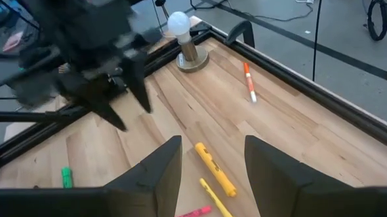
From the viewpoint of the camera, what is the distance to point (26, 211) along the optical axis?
0.116 ft

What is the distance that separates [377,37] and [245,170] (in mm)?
1849

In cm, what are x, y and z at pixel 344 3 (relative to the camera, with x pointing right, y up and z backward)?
(140.4, 97.7, -194.5)

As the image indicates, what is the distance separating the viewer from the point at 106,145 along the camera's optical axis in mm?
519

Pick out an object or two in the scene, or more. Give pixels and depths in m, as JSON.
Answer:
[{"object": "orange-capped marker", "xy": [249, 82], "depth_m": 0.506}]

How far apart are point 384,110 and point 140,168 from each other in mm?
1618

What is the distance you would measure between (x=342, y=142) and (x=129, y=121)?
461 millimetres

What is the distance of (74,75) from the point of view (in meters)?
0.227

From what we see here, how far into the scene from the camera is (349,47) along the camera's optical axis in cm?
160.2

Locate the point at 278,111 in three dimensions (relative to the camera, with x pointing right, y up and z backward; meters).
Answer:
(0.176, -0.006, -0.438)

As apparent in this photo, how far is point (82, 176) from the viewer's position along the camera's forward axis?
48.0 cm

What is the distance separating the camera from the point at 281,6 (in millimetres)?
2212

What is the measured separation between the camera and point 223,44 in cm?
64.1

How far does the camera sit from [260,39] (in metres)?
1.982

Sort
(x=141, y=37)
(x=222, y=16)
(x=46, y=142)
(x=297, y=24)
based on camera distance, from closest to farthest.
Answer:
(x=141, y=37) → (x=46, y=142) → (x=297, y=24) → (x=222, y=16)

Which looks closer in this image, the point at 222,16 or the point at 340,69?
the point at 340,69

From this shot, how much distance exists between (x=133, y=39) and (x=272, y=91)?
32.8cm

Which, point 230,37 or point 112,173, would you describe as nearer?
point 112,173
